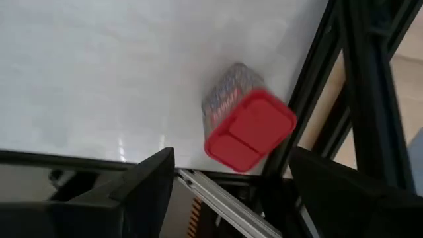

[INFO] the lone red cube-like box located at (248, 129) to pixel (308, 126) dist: 0.14 metres
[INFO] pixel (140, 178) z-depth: 0.07 metres
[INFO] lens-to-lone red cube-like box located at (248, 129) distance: 0.15 metres
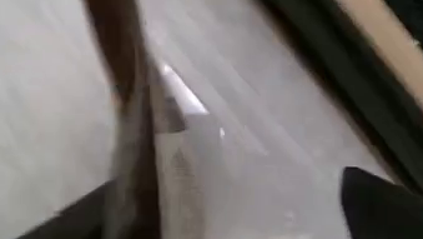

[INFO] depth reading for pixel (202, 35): 0.18 metres
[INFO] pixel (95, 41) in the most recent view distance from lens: 0.17 metres
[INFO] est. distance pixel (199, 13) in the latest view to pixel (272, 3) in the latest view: 0.03 metres
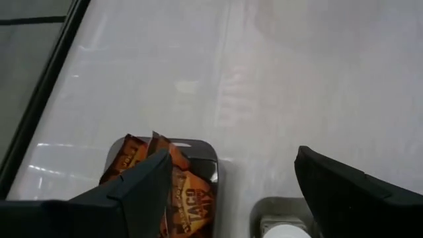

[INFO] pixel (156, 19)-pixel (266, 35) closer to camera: Pixel (266, 35)
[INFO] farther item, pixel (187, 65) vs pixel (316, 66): Pixel (187, 65)
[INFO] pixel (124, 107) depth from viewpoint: 0.39 metres
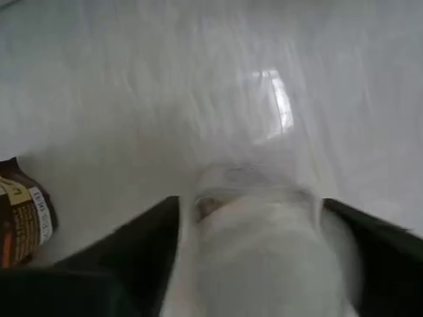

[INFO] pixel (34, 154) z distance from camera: 0.18 metres
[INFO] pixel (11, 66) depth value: 0.17 metres
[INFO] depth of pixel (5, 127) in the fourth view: 0.17 metres
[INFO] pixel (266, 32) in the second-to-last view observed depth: 0.37 metres
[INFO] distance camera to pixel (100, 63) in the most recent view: 0.17 metres
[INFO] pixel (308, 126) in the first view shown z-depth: 0.26 metres
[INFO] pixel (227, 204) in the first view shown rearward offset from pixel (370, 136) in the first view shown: 0.11 metres
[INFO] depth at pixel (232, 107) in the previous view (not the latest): 0.34 metres
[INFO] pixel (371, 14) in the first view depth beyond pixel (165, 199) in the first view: 0.07 metres
